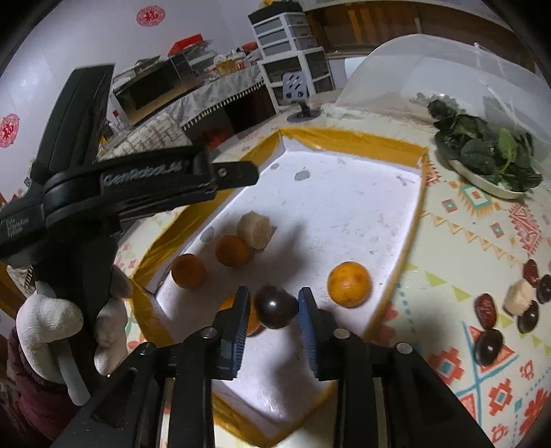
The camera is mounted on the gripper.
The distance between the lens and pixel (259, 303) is 116 mm.
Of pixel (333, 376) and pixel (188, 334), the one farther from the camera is pixel (188, 334).
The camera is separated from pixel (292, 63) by 1015 mm.
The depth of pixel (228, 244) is 197 mm.
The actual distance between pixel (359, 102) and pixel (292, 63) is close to 1066 mm.
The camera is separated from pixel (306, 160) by 297 mm.
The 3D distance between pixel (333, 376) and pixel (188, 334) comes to 160 mm.
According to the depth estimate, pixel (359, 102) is 354 mm from the camera.
